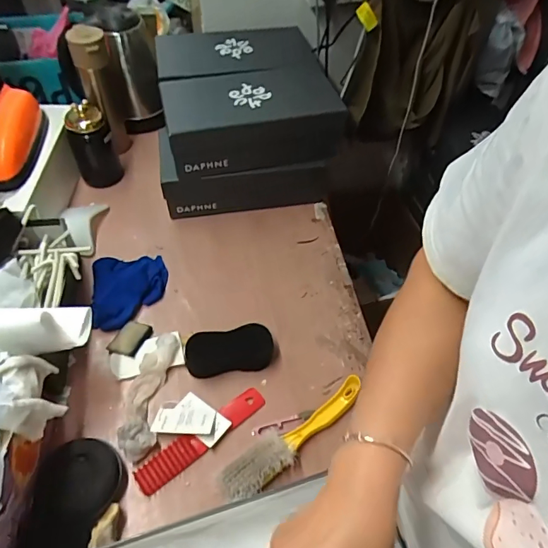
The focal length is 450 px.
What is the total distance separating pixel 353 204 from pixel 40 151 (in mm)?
802

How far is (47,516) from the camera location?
19.47 inches

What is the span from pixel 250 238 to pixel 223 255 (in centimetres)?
6.1

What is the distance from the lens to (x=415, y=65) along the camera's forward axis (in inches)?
38.87

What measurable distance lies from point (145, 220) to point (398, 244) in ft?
2.816

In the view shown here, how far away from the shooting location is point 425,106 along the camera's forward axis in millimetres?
1080

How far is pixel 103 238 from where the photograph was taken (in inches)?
31.04

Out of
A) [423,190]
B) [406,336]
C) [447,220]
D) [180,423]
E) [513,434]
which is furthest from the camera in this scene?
[423,190]

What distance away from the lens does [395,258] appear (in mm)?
1419

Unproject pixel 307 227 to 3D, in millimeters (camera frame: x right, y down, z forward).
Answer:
(63, -87, 835)

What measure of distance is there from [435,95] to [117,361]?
91.8 centimetres

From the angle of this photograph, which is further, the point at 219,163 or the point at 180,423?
the point at 219,163

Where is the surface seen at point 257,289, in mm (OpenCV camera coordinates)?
(-27, 26, 752)

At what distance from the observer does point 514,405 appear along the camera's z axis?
0.818ft

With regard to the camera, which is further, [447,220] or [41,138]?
[41,138]

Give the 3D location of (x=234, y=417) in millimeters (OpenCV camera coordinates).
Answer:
(-54, 195, 605)

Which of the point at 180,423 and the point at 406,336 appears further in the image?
the point at 180,423

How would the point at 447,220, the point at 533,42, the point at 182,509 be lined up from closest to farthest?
the point at 447,220 < the point at 182,509 < the point at 533,42

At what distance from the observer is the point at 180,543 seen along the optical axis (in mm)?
496

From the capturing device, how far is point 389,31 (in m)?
0.950

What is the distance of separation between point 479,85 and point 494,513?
3.624 ft

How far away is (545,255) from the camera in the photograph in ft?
0.799

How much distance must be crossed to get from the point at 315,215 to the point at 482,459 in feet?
2.052
